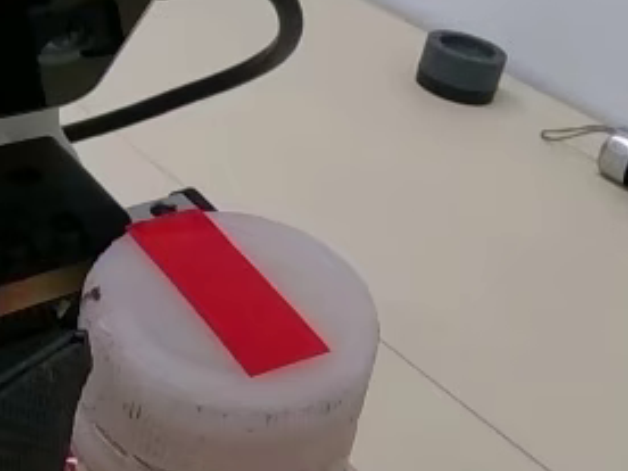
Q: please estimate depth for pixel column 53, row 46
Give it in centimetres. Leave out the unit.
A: 14.4
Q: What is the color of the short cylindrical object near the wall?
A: Dark grey
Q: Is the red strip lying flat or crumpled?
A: Lying flat
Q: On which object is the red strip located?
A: The red strip is on top of the round white lid-like object.
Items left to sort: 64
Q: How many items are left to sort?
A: There are 64 items left to sort.
